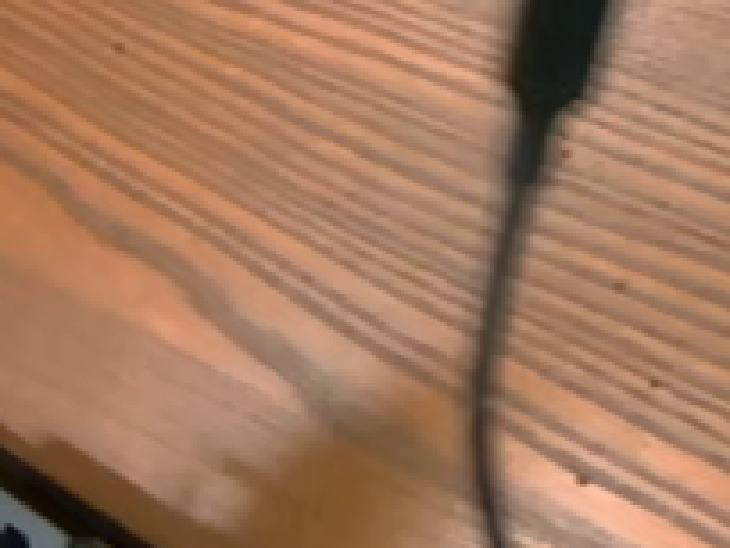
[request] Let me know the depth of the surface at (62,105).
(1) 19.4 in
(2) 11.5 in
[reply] (1) 19.4 in
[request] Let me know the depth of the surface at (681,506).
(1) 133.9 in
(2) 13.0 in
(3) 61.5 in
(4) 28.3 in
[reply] (2) 13.0 in
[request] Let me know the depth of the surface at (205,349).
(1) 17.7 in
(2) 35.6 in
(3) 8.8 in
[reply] (1) 17.7 in
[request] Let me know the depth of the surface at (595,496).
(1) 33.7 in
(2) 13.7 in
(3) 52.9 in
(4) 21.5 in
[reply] (2) 13.7 in
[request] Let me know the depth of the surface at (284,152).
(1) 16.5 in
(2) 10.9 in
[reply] (1) 16.5 in
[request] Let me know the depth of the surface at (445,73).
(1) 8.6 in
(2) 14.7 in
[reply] (2) 14.7 in
